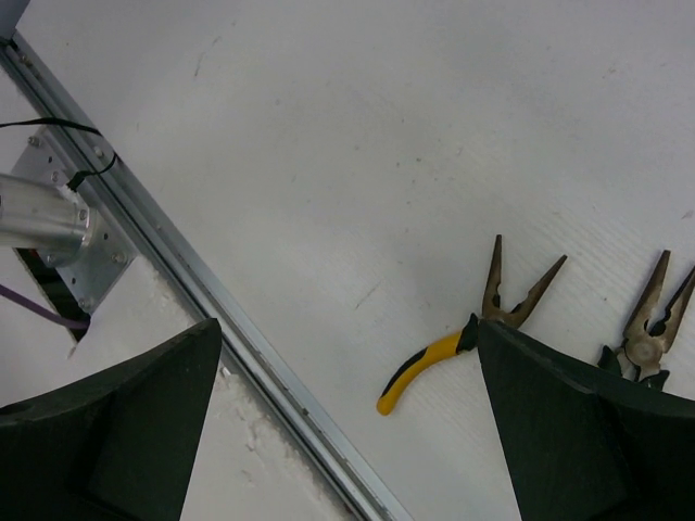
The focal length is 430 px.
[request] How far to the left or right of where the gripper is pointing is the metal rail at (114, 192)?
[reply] Left 9.2 in.
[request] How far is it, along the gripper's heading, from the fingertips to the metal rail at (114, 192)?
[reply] 10.0 in.
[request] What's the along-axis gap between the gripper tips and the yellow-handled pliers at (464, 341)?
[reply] 2.6 in.
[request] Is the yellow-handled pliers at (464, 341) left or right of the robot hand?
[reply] Right.
